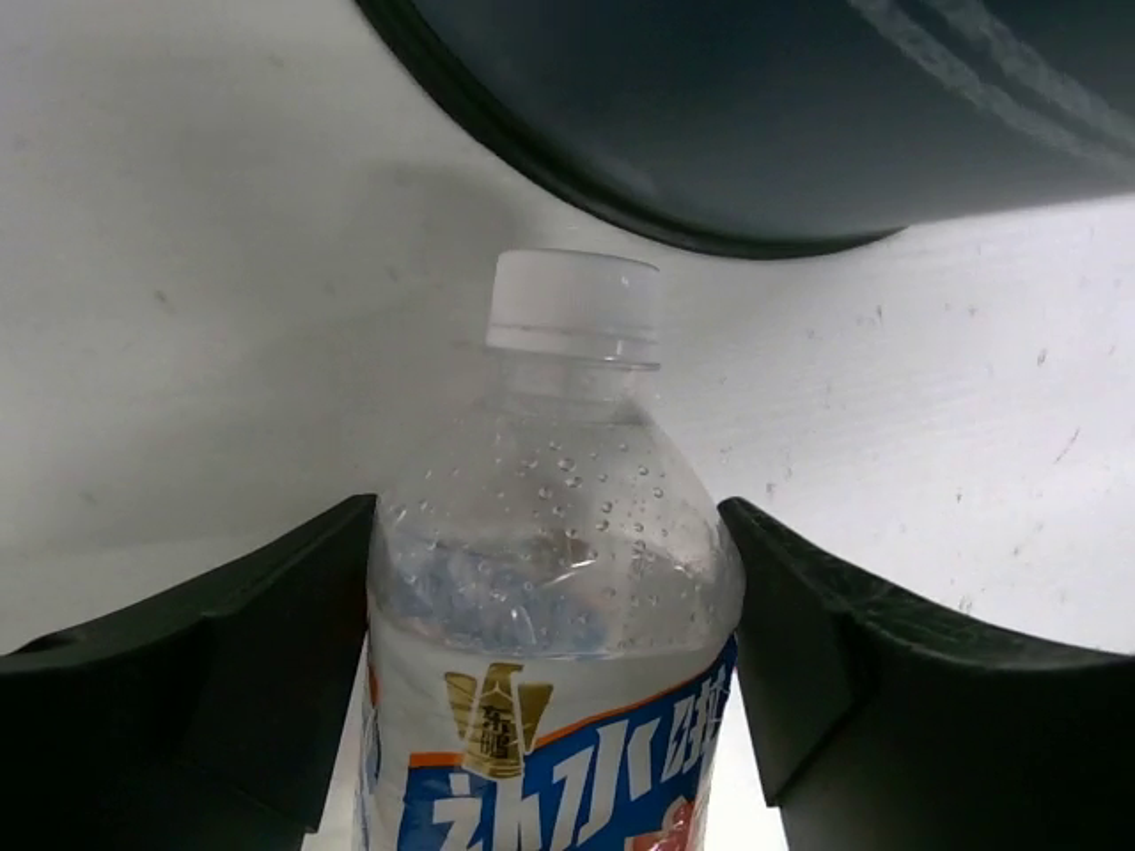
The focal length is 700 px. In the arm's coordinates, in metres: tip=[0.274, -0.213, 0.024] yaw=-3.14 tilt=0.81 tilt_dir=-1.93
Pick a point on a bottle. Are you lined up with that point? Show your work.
Bottle: pixel (557, 585)
Going straight down, the gripper lands at: (545, 511)
Error right in the image: about -0.013 m
Error up in the image: about 0.001 m
Image right, in the arm's axes = (cos(yaw), sin(yaw)) = (cos(-3.14), sin(-3.14)) = (-1.000, -0.002)
Image up, in the arm's axes = (-sin(yaw), cos(yaw)) = (0.002, -1.000)
Move = error right * image right + error up * image up = -0.013 * (-1.000, -0.002) + 0.001 * (0.002, -1.000) = (0.013, -0.001) m
Target = tip + move = (0.274, -0.213) + (0.013, -0.001) = (0.287, -0.214) m
Distance to move = sqrt(0.013^2 + (-0.001)^2) = 0.013 m
Lined up (within 0.02 m)? 0.013 < 0.02, so yes
